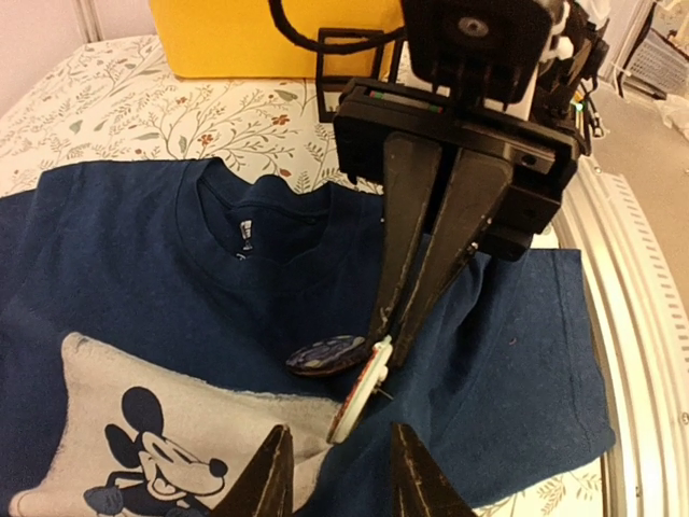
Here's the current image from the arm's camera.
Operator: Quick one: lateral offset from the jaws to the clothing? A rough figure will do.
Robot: 10 cm left
